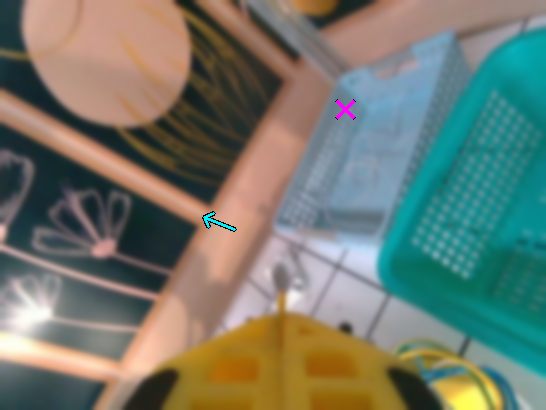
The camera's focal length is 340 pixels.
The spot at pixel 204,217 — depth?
around 68.1 cm
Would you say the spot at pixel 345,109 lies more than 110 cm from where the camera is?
no
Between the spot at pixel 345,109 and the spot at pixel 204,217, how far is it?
around 33.9 cm
